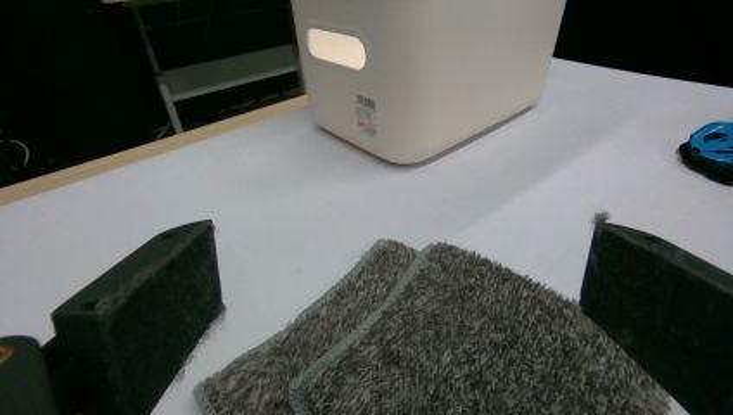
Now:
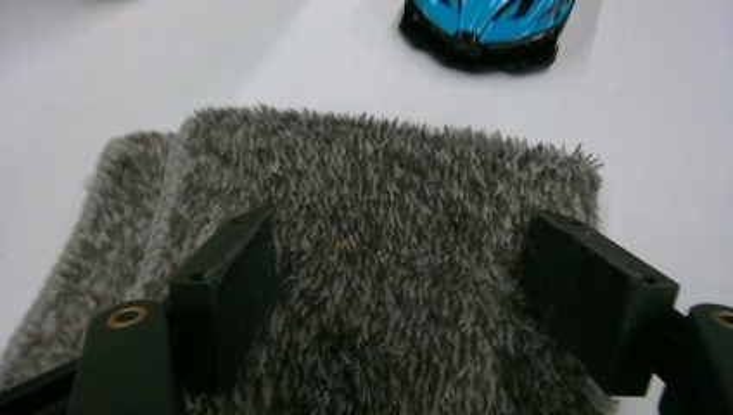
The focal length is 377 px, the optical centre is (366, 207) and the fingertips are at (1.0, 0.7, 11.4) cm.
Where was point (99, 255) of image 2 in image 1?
[356, 290]
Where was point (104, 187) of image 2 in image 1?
[369, 260]
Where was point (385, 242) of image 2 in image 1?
[518, 346]
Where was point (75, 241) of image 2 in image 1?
[346, 279]
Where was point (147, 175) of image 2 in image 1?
[392, 263]
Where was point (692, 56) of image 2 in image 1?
out of view
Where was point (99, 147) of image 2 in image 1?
[374, 239]
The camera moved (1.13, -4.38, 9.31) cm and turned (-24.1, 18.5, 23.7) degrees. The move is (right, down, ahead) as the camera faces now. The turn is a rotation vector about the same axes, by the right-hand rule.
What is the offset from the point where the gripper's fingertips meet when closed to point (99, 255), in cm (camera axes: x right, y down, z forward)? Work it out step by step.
Same point in image 1: (356, 290)
Lens distortion: small
With the camera's turn undone = (356, 290) rotated by (24.1, -18.5, -23.7) degrees = (234, 156)
Parallax in x = 234 − 99 = 135 px
Pixels from centre = 234 − 366 = -132 px
Depth = (focal length × move right − pixels from centre × move ahead) ÷ parallax = (377 × 1.13 − (-132) × 9.31) ÷ 135 = (426.01 − (-1228.92)) ÷ 135 = 1654.93 ÷ 135 = 12.3 cm
Right of the camera = (x − centre x) × depth ÷ focal length = (99 − 366) × 12.3 ÷ 377 = -8.7 cm
Down from the camera = (y − centre y) × depth ÷ focal length = (255 − 207) × 12.3 ÷ 377 = 1.6 cm
Offset = (right, down, depth) − fingertips = (-8.7, 1.6, 12.3) − (1.0, 0.7, 11.4) = (-9.7, 0.9, 0.9) cm
Between the fingers? no
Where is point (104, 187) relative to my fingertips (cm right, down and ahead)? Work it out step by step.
Same point in image 1: (369, 260)
Lens distortion: small
With the camera's turn undone = (369, 260) rotated by (24.1, -18.5, -23.7) degrees = (232, 121)
Parallax in x = 232 − 104 = 128 px
Pixels from centre = 232 − 366 = -134 px
Depth = (focal length × move right − pixels from centre × move ahead) ÷ parallax = (377 × 1.13 − (-134) × 9.31) ÷ 128 = (426.01 − (-1247.54)) ÷ 128 = 1673.55 ÷ 128 = 13.1 cm
Right of the camera = (x − centre x) × depth ÷ focal length = (104 − 366) × 13.1 ÷ 377 = -9.1 cm
Down from the camera = (y − centre y) × depth ÷ focal length = (187 − 207) × 13.1 ÷ 377 = -0.7 cm
Offset = (right, down, depth) − fingertips = (-9.1, -0.7, 13.1) − (1.0, 0.7, 11.4) = (-10.1, -1.4, 1.7) cm
Between the fingers? no
